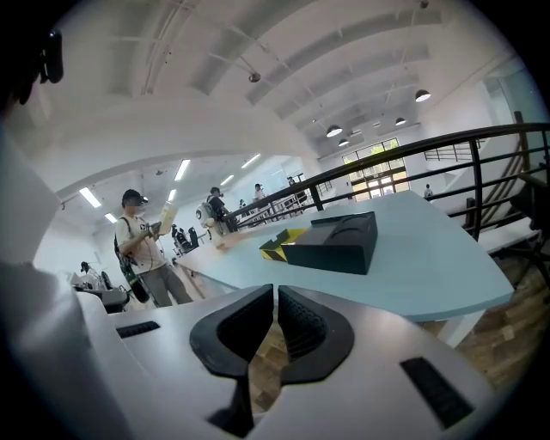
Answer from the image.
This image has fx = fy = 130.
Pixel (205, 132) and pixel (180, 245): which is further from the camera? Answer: pixel (180, 245)
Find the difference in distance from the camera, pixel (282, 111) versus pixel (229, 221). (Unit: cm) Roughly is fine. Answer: approx. 176 cm
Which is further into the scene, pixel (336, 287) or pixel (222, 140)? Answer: pixel (222, 140)
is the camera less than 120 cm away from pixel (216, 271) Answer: yep
